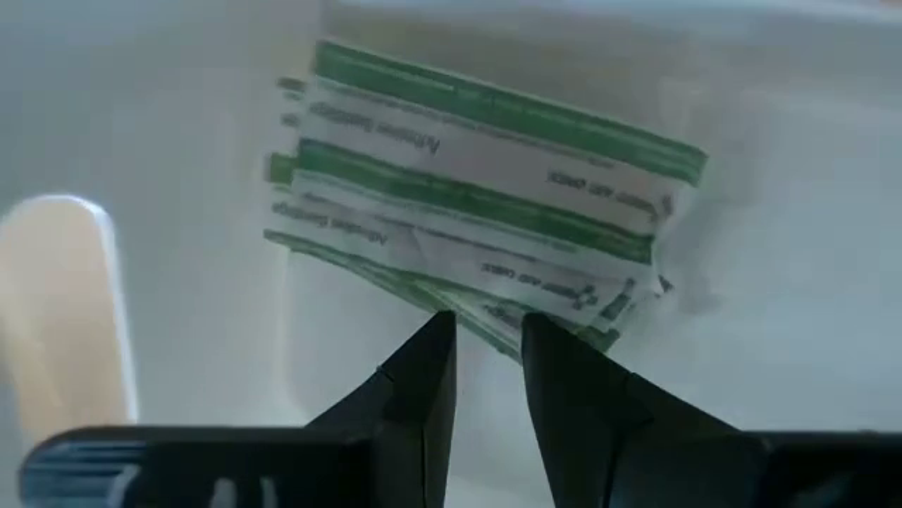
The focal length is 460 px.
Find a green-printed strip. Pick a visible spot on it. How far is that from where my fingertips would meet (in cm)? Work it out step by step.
Where the fingertips would meet: pixel (496, 338), depth ≈ 11.0 cm
Green-printed strip: pixel (515, 113), depth ≈ 10.8 cm
Forward = object depth - fingertip depth = 10.8 - 11.0 = -0.2 cm
Right of the fingertips ≈ 0.4 cm
Down from the fingertips ≈ -5.3 cm
Straight-line distance = √(forward² + right² + down²) = √((-0.2)² + 0.4² + (-5.3)²) = 5.3 cm
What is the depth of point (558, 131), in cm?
10.7
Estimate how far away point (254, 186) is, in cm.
12.9
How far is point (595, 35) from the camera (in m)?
0.100
